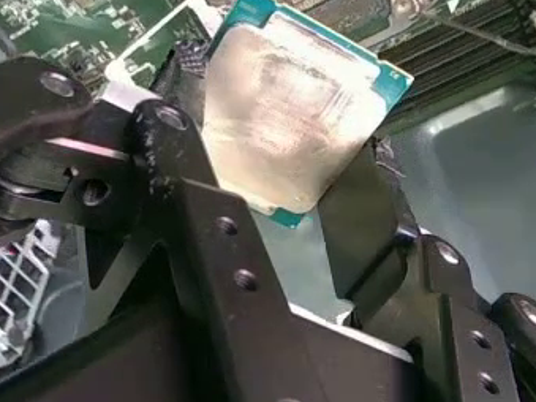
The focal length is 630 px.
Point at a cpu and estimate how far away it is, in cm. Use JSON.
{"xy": [299, 119], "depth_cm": 14.6}
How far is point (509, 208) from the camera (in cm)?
26.0
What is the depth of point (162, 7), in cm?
29.3
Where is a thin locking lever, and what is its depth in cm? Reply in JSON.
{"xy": [500, 41], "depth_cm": 29.5}
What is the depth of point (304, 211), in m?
0.162
